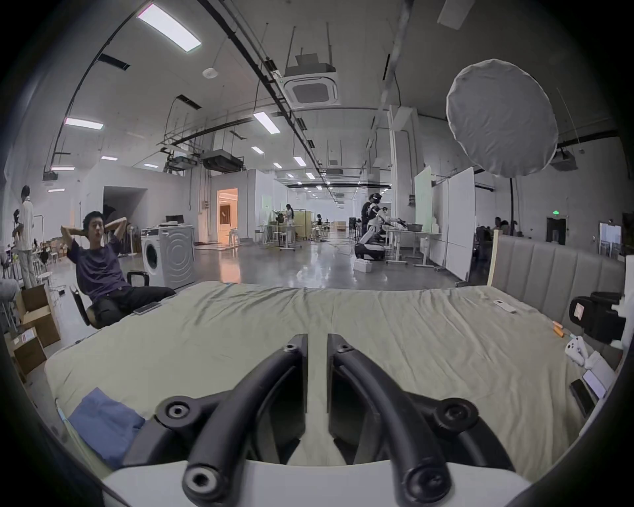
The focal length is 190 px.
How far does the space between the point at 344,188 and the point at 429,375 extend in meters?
7.36

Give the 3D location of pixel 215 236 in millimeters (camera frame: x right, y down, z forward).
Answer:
(-4129, -740, 6879)

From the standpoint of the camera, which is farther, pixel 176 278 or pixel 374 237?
pixel 374 237

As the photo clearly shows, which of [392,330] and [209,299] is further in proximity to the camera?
[209,299]

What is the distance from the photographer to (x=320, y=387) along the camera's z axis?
36.2 centimetres

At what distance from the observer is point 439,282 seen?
2.52 m

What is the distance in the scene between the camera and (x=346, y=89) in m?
4.12

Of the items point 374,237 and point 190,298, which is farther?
point 374,237

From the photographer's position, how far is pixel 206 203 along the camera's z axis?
21.840ft

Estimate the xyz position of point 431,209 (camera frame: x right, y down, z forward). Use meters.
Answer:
(2.343, -0.919, 3.344)

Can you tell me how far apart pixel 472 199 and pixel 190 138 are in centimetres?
703.9

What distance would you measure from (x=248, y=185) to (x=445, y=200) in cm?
649.0

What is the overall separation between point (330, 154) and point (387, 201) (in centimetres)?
328.2

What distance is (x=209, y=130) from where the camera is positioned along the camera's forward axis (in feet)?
13.34

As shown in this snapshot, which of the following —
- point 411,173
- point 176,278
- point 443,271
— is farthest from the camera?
point 411,173

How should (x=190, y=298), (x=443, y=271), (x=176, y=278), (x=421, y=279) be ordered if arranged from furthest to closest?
(x=443, y=271) > (x=421, y=279) > (x=176, y=278) > (x=190, y=298)

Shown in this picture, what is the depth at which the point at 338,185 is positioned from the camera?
698.7cm

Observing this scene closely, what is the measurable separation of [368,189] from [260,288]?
688.0cm

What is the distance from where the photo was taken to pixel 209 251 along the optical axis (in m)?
5.37

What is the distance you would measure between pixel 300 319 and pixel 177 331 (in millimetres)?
471

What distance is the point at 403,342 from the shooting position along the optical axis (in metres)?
0.52

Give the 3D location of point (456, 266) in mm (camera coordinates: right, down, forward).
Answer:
(2316, 201, 2579)

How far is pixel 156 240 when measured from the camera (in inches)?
69.29
